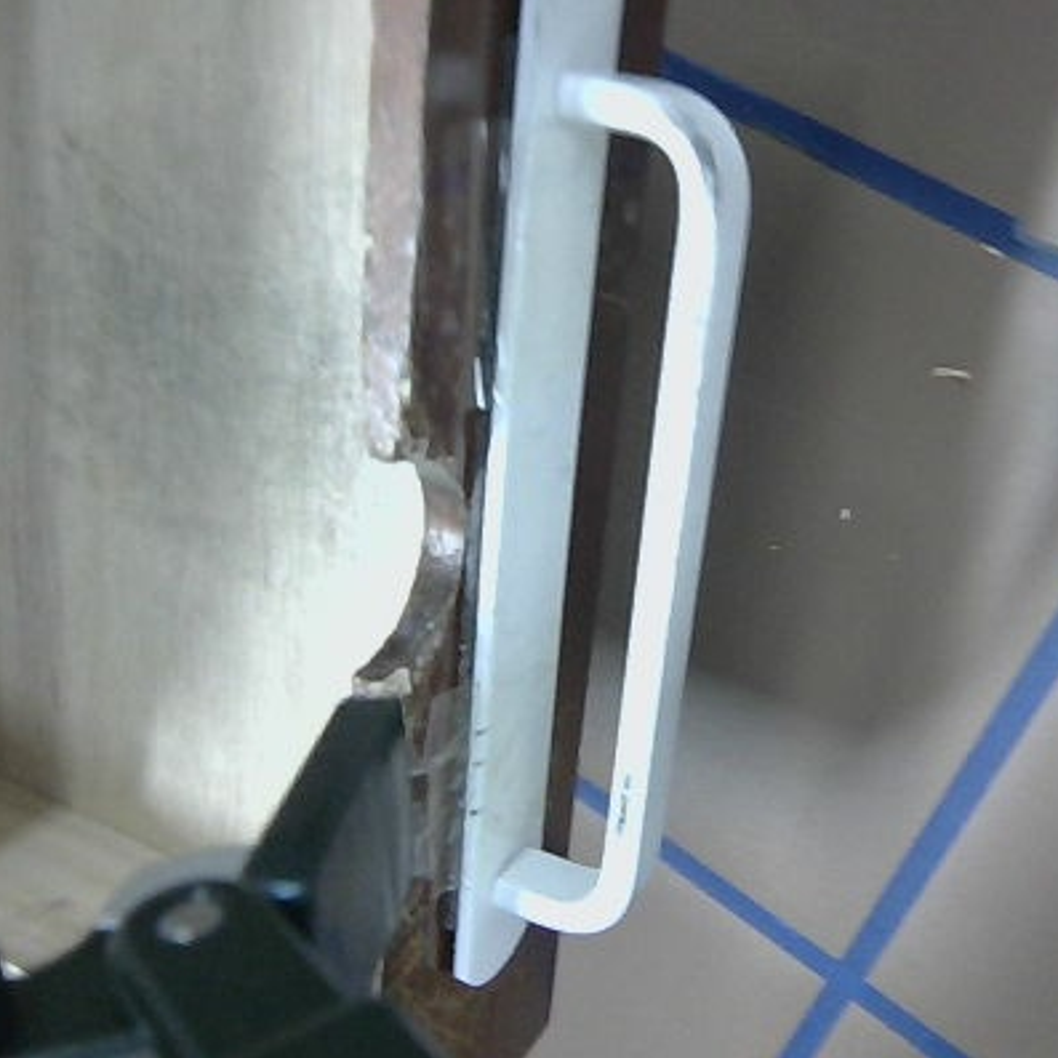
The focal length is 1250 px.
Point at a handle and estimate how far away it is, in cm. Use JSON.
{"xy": [571, 94], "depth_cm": 19.2}
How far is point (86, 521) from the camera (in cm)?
32.6
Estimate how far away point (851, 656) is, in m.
0.37
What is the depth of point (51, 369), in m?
0.32
